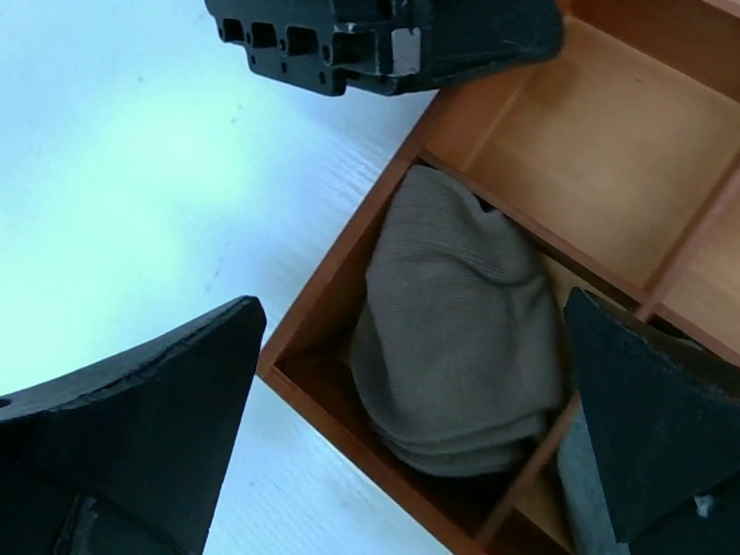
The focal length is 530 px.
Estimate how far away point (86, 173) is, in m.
0.261
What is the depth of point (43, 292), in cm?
25.7
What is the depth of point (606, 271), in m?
0.151
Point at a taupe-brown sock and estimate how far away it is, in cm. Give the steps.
Location: (456, 339)
Edges: (435, 476), (492, 209)
Apparent size = √((492 − 435)² + (476 − 209)²) = 273 px
Real size ≈ 8.1 cm
Depth = focal length × real size / apparent size = 530 × 8.1 / 273 = 15.7 cm
